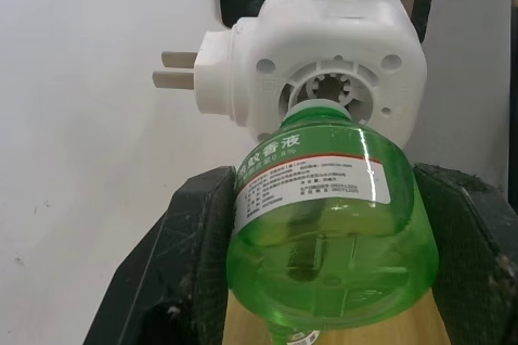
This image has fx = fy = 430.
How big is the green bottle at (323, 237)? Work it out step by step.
True span: about 5.0 cm
Endpoints: (287, 114), (350, 326)
Span in pixels = sqrt((350 - 287)^2 + (326 - 114)^2) = 221 px
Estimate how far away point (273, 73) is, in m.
0.12
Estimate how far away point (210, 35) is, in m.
0.15
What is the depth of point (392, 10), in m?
0.12
